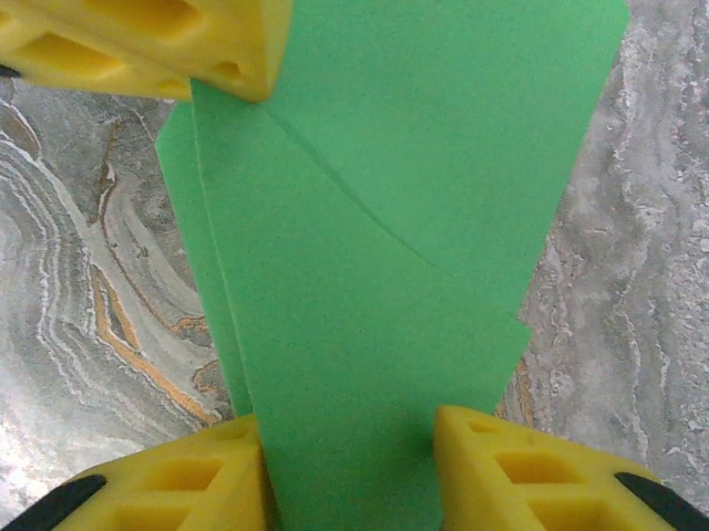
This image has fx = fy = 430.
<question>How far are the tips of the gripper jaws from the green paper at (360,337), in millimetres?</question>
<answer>The fingertips are 20mm from the green paper at (360,337).</answer>
